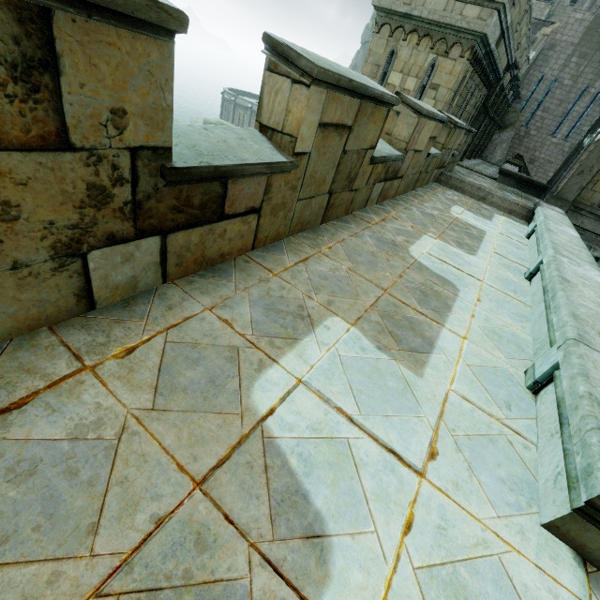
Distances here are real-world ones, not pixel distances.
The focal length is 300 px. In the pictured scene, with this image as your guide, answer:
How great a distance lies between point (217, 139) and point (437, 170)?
9.17 m

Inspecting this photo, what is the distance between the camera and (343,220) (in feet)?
16.5

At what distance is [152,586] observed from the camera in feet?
3.92

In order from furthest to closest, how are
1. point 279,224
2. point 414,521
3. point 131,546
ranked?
point 279,224 > point 414,521 > point 131,546

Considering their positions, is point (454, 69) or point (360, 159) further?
point (454, 69)

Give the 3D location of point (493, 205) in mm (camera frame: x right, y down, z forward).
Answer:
(6312, -3072, 9781)

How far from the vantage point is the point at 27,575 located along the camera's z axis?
1138 millimetres

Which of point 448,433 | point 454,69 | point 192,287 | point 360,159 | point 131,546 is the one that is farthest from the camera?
point 454,69

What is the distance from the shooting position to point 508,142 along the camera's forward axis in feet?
82.9

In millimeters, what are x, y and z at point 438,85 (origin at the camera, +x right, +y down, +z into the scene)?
(4818, -7464, 10453)

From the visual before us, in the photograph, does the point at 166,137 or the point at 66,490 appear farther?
the point at 166,137

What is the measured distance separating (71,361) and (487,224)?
8889 mm

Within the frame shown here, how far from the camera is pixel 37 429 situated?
4.95 feet

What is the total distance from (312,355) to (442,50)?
1254 cm

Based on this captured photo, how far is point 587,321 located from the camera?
3.02 metres

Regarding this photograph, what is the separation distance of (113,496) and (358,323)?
2.23 metres

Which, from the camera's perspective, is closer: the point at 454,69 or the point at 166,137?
the point at 166,137

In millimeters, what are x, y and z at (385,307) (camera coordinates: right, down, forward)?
(947, 88, 3312)

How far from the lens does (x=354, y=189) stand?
4.95 meters

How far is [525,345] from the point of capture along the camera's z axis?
3500mm

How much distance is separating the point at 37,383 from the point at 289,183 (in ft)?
9.03

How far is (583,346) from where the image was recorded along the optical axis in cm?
257

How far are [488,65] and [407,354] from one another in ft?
50.7
